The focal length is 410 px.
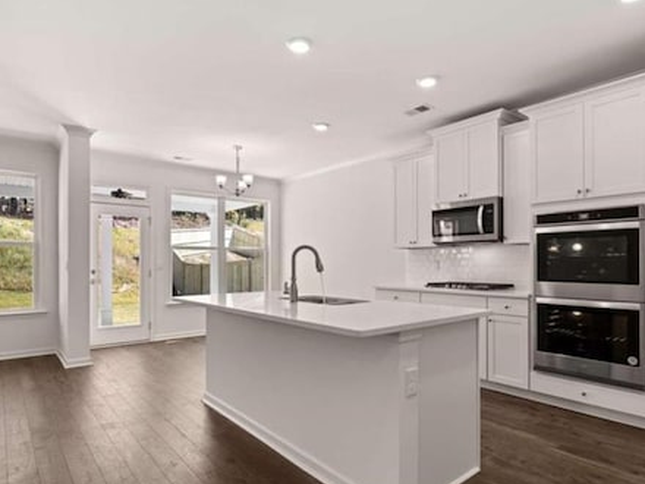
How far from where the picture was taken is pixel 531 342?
3.36m

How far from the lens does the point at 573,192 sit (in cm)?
320

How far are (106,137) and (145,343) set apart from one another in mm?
2834

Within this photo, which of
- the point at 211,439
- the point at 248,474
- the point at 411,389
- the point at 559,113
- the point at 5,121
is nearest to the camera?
the point at 411,389

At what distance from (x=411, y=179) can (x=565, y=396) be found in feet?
9.12

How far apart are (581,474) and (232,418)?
7.52 ft

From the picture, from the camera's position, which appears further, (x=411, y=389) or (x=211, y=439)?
(x=211, y=439)

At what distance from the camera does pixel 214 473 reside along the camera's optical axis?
2.29m

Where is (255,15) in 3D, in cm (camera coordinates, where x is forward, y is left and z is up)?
(256, 39, 135)

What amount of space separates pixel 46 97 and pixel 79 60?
1014mm

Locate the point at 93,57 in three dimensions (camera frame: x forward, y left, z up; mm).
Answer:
(3107, 1635, 1311)

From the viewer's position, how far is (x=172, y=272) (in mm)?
6406

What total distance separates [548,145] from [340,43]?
1921 mm

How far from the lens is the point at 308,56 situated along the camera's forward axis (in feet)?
10.0

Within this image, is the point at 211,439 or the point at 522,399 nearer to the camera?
the point at 211,439

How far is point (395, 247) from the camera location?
200 inches

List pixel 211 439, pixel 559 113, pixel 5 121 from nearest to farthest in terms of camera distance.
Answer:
pixel 211 439, pixel 559 113, pixel 5 121

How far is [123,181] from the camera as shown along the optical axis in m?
6.01

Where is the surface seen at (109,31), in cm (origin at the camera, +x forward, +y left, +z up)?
(275, 134, 132)

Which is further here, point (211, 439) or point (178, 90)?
point (178, 90)

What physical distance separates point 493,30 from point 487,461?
8.79ft

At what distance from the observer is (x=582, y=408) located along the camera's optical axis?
10.1 feet

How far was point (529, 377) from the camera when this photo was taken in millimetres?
3350
